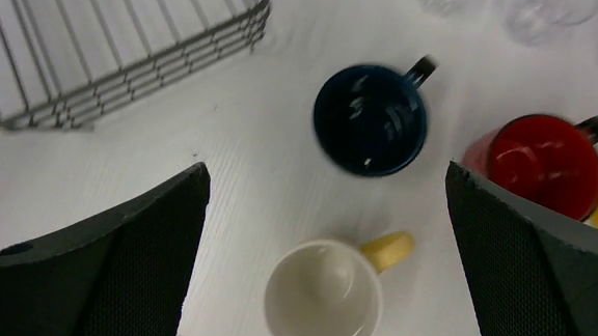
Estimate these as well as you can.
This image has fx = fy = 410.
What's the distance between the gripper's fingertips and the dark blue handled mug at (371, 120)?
9.4 inches
